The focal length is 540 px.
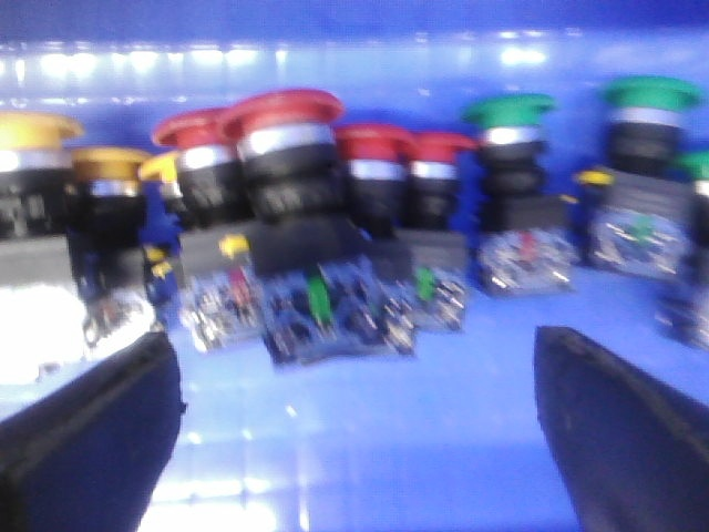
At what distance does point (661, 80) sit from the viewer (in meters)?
0.209

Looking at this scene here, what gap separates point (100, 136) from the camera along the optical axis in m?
0.230

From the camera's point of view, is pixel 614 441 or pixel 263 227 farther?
pixel 263 227

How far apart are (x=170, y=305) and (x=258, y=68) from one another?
0.107 metres

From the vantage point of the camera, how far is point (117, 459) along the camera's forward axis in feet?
0.272

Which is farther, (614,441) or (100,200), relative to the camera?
(100,200)

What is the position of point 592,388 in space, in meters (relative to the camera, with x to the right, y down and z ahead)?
(0.037, 0.023, 0.086)

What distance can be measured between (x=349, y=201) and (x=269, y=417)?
0.355 feet

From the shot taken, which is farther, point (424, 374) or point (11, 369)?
point (424, 374)

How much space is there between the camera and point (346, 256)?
14.9 centimetres

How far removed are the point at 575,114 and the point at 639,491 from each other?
0.194 meters

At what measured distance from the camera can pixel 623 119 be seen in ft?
0.707

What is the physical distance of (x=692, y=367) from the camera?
23.7cm

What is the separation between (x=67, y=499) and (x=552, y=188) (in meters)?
0.213

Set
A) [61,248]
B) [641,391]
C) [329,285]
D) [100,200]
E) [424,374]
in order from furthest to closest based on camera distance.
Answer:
[424,374] → [100,200] → [61,248] → [329,285] → [641,391]

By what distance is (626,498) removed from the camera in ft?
0.254

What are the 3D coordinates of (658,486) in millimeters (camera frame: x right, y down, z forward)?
(39, 32, 71)

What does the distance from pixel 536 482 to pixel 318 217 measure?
163 millimetres

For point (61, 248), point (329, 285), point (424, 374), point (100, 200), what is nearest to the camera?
point (329, 285)

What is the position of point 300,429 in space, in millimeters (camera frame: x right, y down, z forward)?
(-24, 81, 234)

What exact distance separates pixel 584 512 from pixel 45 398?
8.5 centimetres

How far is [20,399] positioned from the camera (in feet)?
0.745

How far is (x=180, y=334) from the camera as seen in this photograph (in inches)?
9.14
